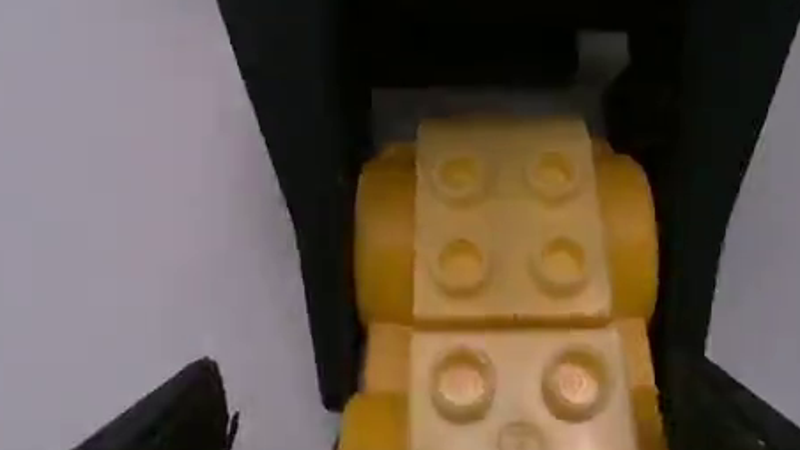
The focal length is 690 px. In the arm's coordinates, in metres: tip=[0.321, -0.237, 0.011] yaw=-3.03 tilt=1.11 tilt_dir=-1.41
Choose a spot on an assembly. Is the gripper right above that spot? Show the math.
Assembly: at (508, 323)
Going straight down, the gripper lands at: (450, 405)
Gap right in the image ≈ 0.009 m
Gap up in the image ≈ 0.012 m
Image right, in the arm's axes = (cos(yaw), sin(yaw)) = (cos(-3.03), sin(-3.03)) = (-0.994, -0.111)
Image up, in the arm's axes = (-sin(yaw), cos(yaw)) = (0.111, -0.994)
Move = gap right · image right + gap up · image up = 0.009 · (-0.994, -0.111) + 0.012 · (0.111, -0.994) = (-0.008, -0.013) m
New position = tip + move = (0.321, -0.237) + (-0.008, -0.013) = (0.313, -0.250) m
Length of the move = √((-0.008)² + (-0.013)²) = 0.015 m
Lined up (within 0.02 m)? 0.015 < 0.02, so yes
